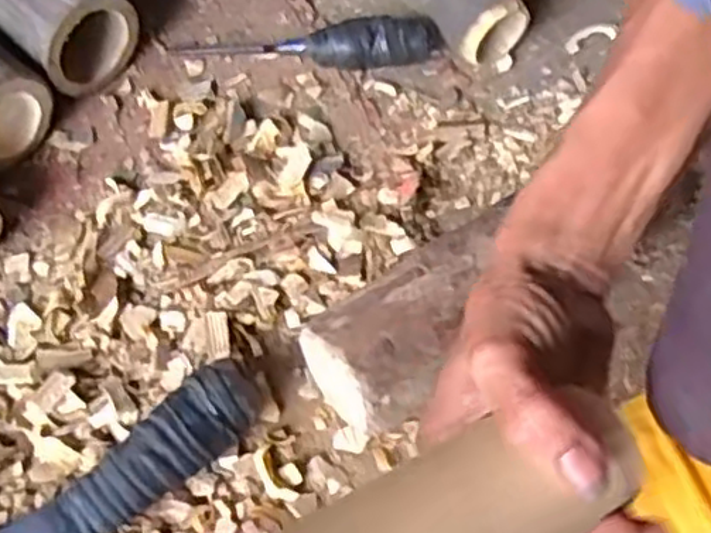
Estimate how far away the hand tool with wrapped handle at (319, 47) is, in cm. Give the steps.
Endpoints: (170, 54), (435, 25)
Real span ≈ 20.2 cm
Apparent span = √((435 − 170)² + (54 − 25)²) = 267 px
Focal length ≈ 870 px
Depth = focal length × real span ÷ apparent span = 870 × 20.2 ÷ 267 = 65.8 cm
